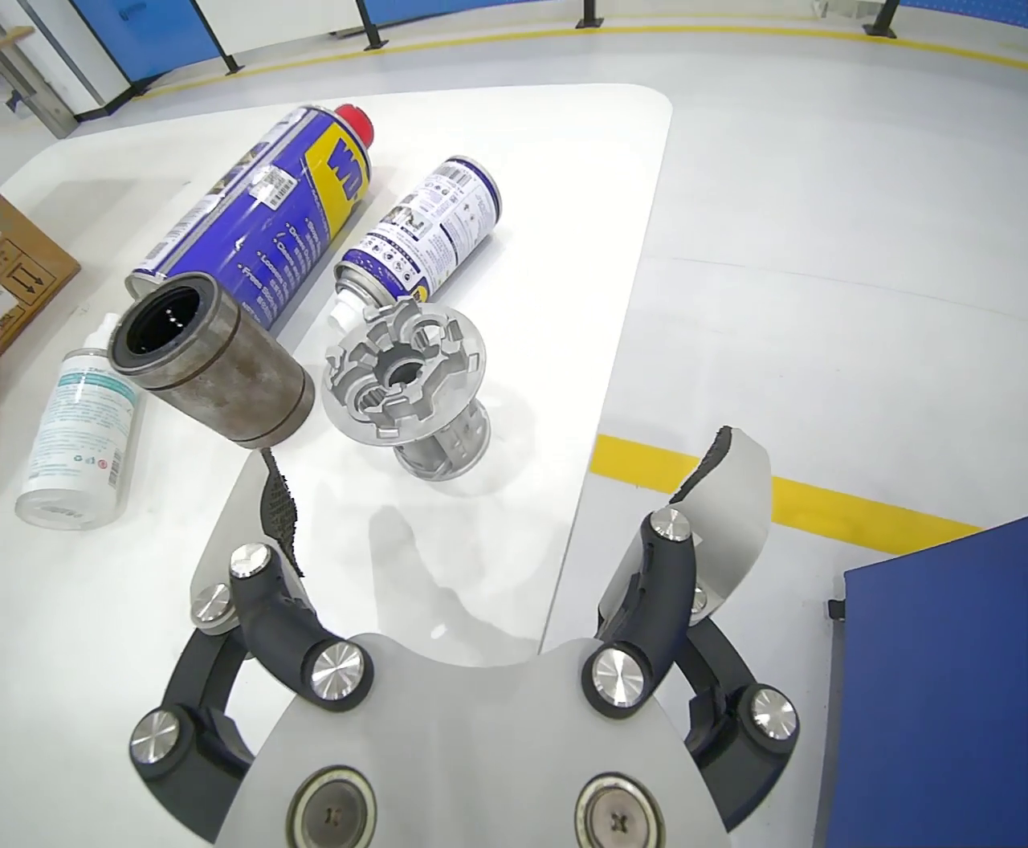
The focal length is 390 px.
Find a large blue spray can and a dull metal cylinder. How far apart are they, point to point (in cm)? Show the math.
Large blue spray can: at (266, 226), depth: about 20.4 cm
Dull metal cylinder: at (212, 370), depth: about 15.3 cm
Offset across the image: about 8.4 cm
Depth offset = 20.4 - 15.3 = 5.1 cm
Distance = sqrt(offset across the image^2 + depth offset^2) = sqrt(8.4^2 + 5.1^2) = 9.8 cm
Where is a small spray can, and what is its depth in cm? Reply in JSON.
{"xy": [426, 233], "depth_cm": 19.0}
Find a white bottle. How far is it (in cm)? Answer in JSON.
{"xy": [78, 434], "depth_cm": 19.1}
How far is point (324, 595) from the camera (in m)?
0.158
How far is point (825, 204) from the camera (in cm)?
107.4
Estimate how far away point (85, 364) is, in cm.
21.0
